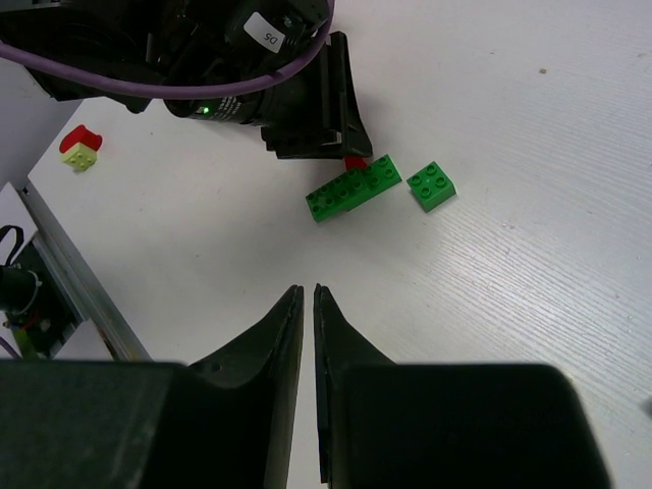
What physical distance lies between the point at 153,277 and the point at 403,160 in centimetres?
34.2

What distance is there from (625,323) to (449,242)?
0.141m

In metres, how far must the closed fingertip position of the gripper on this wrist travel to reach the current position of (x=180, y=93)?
0.156

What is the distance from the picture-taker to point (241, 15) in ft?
0.721

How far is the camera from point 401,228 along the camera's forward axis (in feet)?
1.255

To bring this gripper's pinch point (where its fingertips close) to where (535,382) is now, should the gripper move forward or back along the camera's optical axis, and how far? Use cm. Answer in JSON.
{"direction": "back", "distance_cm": 11.6}

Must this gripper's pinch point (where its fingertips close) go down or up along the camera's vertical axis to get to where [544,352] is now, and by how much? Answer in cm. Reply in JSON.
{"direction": "down", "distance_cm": 6.1}

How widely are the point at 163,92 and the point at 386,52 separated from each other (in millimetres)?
319

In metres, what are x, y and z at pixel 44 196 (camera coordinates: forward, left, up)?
(0.696, 0.498, 0.096)

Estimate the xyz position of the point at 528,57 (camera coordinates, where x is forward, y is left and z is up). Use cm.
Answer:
(38.2, -19.6, 18.7)

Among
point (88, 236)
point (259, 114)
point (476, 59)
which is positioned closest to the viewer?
point (259, 114)

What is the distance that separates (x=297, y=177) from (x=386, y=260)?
0.497 ft

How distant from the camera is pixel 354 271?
0.389 meters

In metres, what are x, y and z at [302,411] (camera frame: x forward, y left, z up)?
(0.367, 0.022, -0.148)

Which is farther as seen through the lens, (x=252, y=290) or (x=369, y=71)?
(x=369, y=71)

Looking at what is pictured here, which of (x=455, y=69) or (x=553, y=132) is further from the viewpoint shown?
(x=455, y=69)

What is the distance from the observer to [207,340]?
17.31 inches

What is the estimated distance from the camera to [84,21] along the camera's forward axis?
201mm

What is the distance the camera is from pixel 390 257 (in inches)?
14.87

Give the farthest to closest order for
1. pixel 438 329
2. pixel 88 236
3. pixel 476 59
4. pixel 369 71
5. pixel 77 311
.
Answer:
pixel 88 236 → pixel 77 311 → pixel 369 71 → pixel 476 59 → pixel 438 329

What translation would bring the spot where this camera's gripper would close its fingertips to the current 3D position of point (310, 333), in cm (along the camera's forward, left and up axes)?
(23.7, 0.9, -6.4)

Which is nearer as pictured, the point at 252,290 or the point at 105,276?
the point at 252,290

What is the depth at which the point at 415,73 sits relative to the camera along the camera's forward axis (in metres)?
0.434

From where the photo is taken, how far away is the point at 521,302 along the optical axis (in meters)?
0.317

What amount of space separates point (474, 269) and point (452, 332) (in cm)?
5.7

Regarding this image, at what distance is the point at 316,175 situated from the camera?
447mm

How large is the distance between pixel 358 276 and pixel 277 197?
0.144 metres
